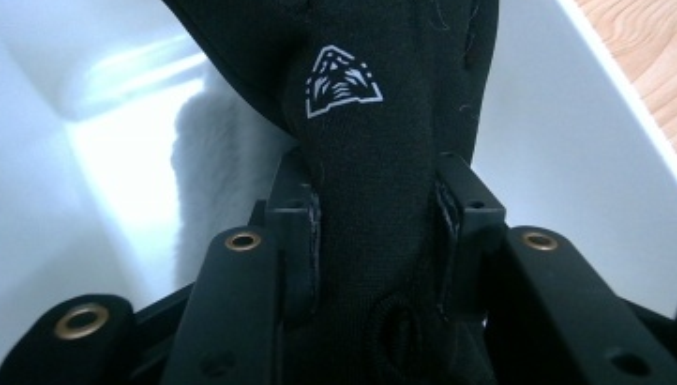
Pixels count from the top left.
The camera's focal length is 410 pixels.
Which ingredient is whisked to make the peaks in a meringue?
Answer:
Egg whites
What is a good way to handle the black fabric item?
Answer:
Grip it firmly across a thick fold and lift slowly so that it doesn't slip or snag.
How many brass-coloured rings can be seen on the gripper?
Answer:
Three
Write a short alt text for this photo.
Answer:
A black gripper holds a piece of dark fabric with a pale printed emblem above a white surface.
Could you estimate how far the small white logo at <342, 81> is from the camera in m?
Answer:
About 0.092 m
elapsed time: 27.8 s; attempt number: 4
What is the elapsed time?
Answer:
27.8 s
